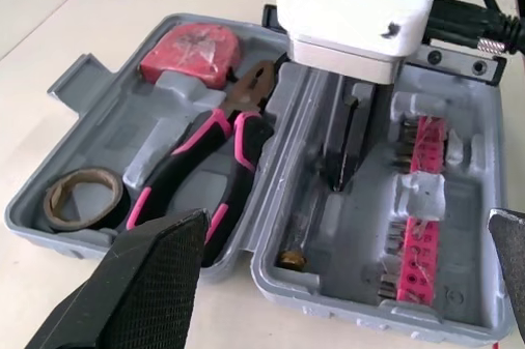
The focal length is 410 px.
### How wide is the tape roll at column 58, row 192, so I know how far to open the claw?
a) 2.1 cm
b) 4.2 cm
b)

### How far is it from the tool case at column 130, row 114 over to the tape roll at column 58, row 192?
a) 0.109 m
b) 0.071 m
b)

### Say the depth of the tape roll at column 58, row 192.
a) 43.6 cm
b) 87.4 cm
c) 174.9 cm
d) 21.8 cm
d)

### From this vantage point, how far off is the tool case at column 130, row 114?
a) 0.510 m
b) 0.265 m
b)

